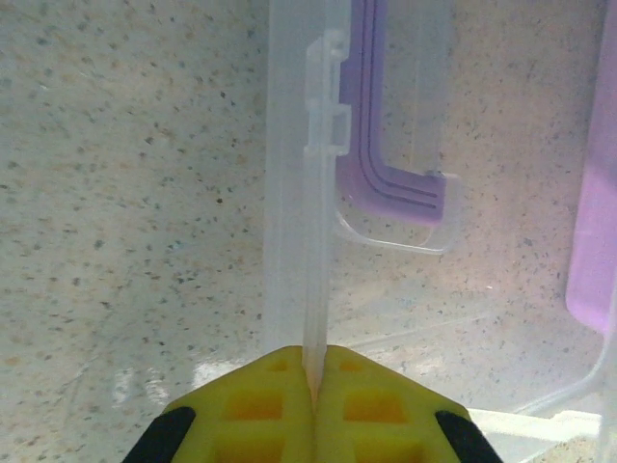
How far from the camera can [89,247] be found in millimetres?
158

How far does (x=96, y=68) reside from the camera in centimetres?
14.9

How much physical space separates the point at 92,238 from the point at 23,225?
0.026 m

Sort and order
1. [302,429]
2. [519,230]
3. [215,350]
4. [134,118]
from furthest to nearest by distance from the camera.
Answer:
[519,230]
[215,350]
[134,118]
[302,429]

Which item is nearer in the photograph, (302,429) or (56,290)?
(302,429)

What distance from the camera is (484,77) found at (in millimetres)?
184

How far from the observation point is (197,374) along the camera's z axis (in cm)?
17.6

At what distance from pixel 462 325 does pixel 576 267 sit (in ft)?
0.253

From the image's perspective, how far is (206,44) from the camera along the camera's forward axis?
156 millimetres

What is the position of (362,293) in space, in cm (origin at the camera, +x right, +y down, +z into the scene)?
(2.7, 3.1, 18.8)

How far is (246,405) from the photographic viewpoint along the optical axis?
2.78 inches

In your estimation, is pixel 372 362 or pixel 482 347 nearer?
pixel 372 362

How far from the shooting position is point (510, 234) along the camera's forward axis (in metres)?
0.201

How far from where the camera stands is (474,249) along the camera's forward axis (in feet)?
0.648

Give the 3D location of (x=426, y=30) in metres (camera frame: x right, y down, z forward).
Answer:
(0.056, -0.094, 0.175)

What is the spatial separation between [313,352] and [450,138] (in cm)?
14.3

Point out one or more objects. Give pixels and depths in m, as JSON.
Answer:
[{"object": "purple handle", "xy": [371, 183], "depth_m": 0.178}]

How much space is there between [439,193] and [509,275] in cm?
6.4
